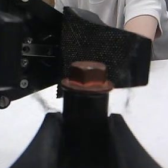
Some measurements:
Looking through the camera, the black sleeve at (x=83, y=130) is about 100 mm away.
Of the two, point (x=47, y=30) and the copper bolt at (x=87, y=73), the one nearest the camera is the copper bolt at (x=87, y=73).
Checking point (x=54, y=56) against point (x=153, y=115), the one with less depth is point (x=54, y=56).
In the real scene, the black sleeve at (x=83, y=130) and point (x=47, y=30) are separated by 90 mm, point to point.
